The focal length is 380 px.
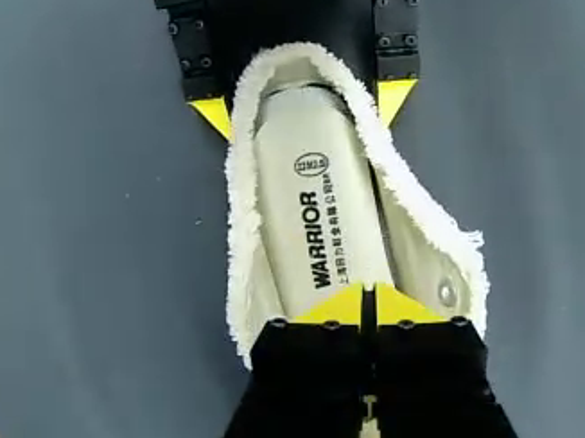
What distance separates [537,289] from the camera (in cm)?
20.3

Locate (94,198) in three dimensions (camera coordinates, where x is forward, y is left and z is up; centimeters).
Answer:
(22.8, 13.3, 0.8)

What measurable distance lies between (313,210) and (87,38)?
7.91 inches

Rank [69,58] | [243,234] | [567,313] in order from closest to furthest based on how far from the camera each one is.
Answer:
[243,234]
[567,313]
[69,58]

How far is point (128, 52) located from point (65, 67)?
0.190ft

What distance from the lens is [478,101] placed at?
19.5cm

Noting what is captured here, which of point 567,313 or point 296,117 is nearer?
point 296,117

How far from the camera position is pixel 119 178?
22.4 centimetres

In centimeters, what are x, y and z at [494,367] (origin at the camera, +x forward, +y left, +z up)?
(21.1, -12.4, -10.4)

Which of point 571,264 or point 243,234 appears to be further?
point 571,264

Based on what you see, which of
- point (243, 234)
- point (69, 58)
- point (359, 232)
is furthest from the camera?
point (69, 58)

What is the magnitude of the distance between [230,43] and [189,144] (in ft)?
0.211

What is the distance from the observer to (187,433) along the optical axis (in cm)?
24.1

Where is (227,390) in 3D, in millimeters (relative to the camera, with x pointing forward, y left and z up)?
(232, 47, -114)

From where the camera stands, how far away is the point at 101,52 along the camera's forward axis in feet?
0.718

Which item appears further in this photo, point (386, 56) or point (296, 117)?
point (296, 117)

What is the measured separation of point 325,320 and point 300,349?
13 mm

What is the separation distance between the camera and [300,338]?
84 millimetres

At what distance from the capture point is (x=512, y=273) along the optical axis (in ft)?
0.667

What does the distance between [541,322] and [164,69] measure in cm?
29.0

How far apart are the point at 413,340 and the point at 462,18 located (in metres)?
0.201

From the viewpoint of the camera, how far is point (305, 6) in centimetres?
20.1

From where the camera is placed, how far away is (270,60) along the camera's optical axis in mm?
162
